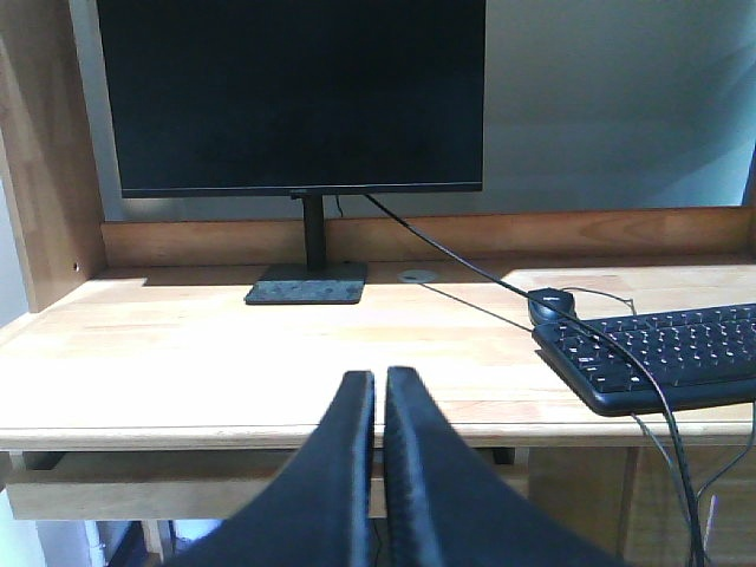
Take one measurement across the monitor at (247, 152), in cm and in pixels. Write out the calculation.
True size ≈ 53.2 cm
Edge pixels: (116, 152), (482, 152)
Apparent size = 482 - 116 = 366 px
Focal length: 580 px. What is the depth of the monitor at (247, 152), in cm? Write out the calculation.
Depth = focal length * true size / apparent size = 580 * 53.2 / 366 = 84.3 cm
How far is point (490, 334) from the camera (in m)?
0.745
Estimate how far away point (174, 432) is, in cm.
56.1
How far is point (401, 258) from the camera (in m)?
1.051
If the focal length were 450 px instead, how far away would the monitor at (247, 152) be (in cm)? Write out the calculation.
Depth = focal length * true size / apparent size = 450 * 53.2 / 366 = 65.4 cm
